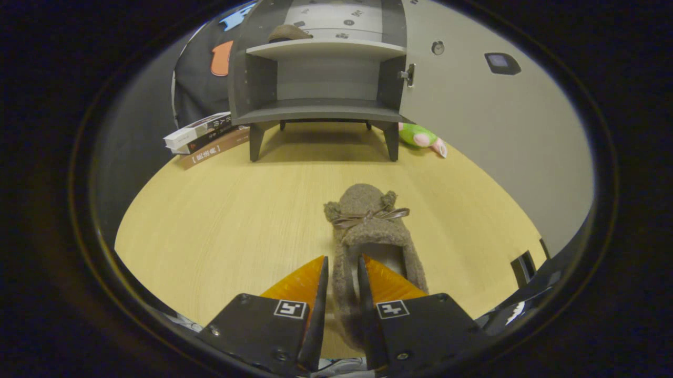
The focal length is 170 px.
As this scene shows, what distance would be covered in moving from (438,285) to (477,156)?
191 millimetres

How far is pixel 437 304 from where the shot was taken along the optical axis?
61mm

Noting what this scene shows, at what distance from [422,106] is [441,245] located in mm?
260

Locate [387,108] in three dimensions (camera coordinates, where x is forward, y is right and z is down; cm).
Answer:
(38.5, 11.9, -26.2)

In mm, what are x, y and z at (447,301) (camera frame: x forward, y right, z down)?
(62, 57, 65)

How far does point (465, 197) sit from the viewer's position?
32.8 cm

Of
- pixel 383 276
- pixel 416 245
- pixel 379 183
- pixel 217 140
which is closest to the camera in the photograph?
pixel 383 276

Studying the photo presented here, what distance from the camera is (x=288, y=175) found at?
0.358m

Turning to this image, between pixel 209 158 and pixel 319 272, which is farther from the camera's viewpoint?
pixel 209 158

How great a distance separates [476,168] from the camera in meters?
0.452

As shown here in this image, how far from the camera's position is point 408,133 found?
0.457 m

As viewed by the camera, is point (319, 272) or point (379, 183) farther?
point (379, 183)

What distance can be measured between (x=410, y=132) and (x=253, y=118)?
0.420 meters

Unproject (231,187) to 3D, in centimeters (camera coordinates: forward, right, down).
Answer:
(31.0, -23.2, -2.1)

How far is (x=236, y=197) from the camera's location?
285 millimetres

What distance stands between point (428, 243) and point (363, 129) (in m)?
0.536

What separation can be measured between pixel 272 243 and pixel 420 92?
0.357 m

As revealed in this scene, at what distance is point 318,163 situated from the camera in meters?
0.402

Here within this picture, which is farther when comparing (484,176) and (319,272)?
(484,176)

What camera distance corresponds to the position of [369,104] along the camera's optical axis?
0.425 meters

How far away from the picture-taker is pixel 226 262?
0.174 metres

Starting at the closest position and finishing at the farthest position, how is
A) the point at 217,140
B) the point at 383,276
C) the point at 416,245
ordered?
1. the point at 383,276
2. the point at 416,245
3. the point at 217,140

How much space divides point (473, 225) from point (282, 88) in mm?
740
